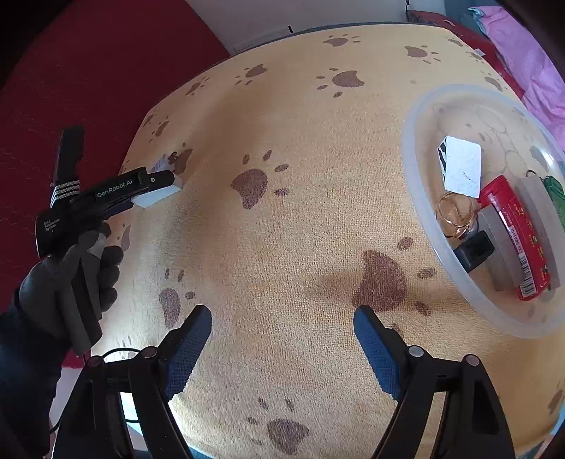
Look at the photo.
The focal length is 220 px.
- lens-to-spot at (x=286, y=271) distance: 17.1 centimetres
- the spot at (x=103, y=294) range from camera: 17.3 centimetres
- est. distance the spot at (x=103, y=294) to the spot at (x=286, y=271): 20.1 centimetres
